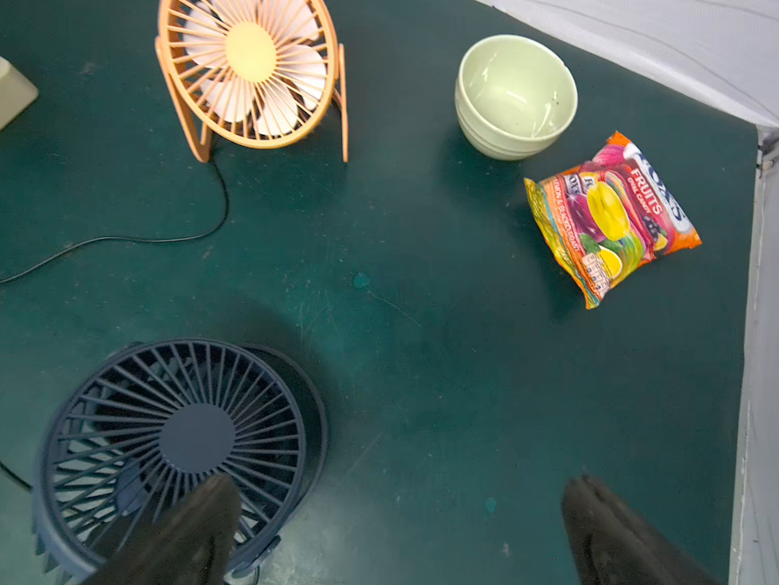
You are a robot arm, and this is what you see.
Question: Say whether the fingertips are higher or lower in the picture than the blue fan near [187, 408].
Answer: Lower

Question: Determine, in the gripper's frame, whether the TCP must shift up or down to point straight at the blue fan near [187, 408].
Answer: Down

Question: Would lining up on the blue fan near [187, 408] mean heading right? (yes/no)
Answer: No

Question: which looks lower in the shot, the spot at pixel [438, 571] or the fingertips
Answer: The spot at pixel [438, 571]

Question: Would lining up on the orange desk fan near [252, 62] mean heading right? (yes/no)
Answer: No

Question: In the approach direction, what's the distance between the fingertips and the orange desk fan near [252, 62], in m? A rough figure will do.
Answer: 0.27 m

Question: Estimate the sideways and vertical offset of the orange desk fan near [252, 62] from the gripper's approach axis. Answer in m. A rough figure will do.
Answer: Left: 0.12 m, then up: 0.12 m

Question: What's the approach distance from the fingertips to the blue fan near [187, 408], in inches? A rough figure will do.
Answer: 4 in

